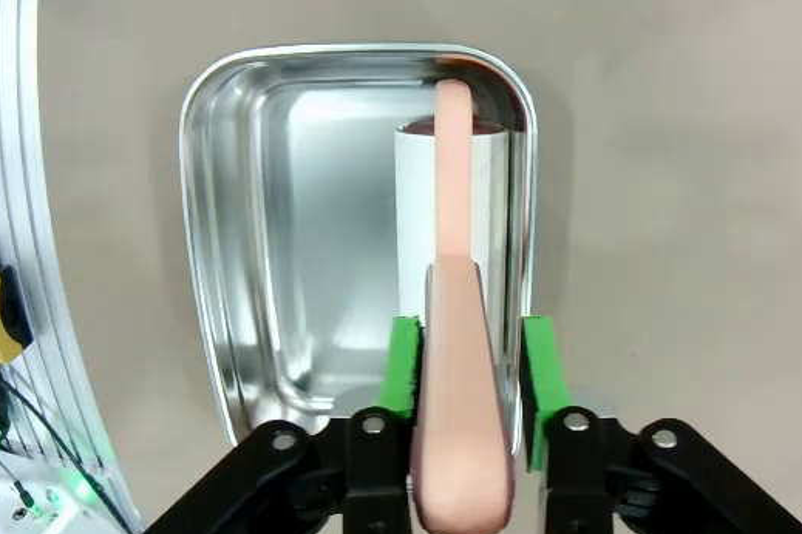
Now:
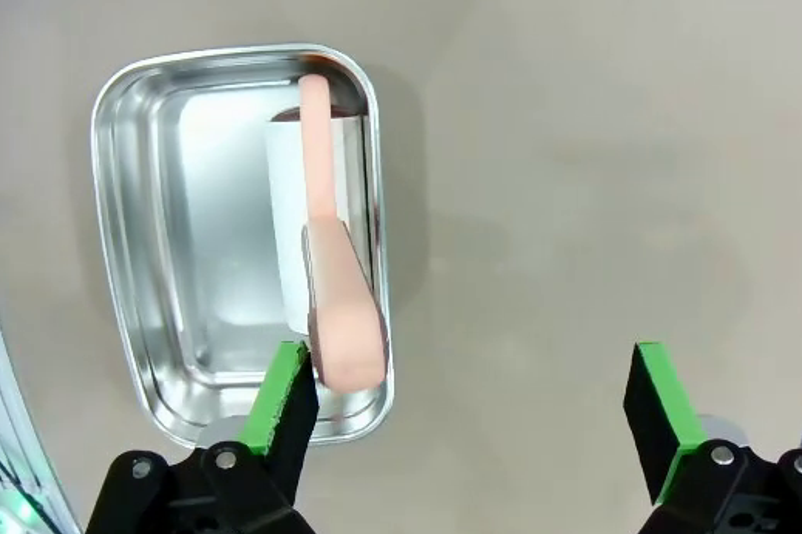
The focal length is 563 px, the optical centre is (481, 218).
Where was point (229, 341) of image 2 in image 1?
[333, 365]
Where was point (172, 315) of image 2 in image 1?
[267, 331]
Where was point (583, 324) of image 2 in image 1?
[716, 366]
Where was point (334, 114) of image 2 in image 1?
[477, 130]
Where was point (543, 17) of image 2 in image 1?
[708, 25]
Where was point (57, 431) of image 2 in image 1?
[127, 435]
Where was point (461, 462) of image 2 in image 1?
hidden
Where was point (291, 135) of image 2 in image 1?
[423, 151]
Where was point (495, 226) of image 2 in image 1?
[639, 256]
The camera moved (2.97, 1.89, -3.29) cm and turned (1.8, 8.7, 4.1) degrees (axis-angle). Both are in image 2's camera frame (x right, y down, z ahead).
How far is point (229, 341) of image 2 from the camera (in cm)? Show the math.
Match in image 1: (333, 365)
Lens distortion: too large to triangulate
Estimated depth ~ 28.3 cm
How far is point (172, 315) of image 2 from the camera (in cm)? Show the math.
Match in image 1: (267, 331)
Lens distortion: too large to triangulate
Estimated depth ~ 26.6 cm
